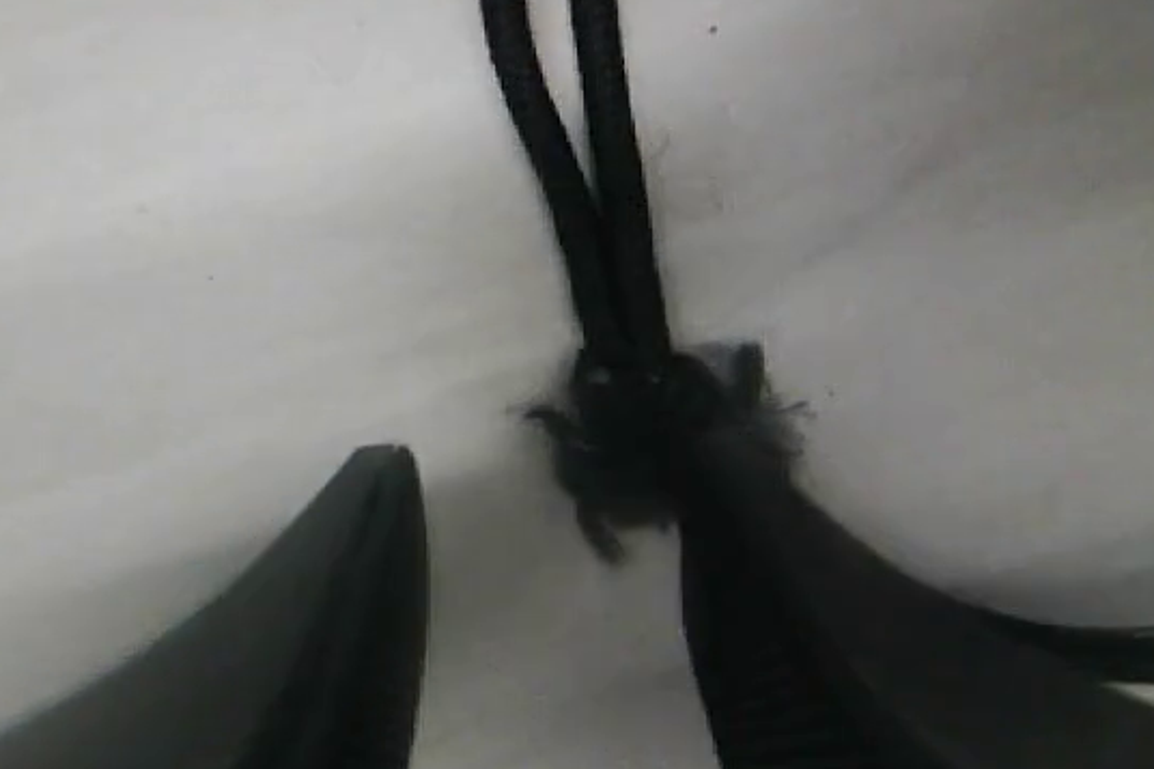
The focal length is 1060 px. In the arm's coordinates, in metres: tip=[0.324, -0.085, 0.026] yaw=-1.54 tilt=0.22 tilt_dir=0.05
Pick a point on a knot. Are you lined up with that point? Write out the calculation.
Knot: at (634, 429)
Where the gripper would land: (556, 441)
Error right in the image: about 0.012 m
Error up in the image: about 0.003 m
Image right, in the arm's axes = (cos(yaw), sin(yaw)) = (cos(-1.54), sin(-1.54)) = (0.031, -1.000)
Image up, in the arm's axes = (-sin(yaw), cos(yaw)) = (1.000, 0.031)
Move = error right * image right + error up * image up = 0.012 * (0.031, -1.000) + 0.003 * (1.000, 0.031) = (0.003, -0.012) m
New position = tip + move = (0.324, -0.085) + (0.003, -0.012) = (0.327, -0.097) m
Length of the move = sqrt(0.003^2 + (-0.012)^2) = 0.012 m
Lined up (within 0.02 m)? 0.012 < 0.02, so yes
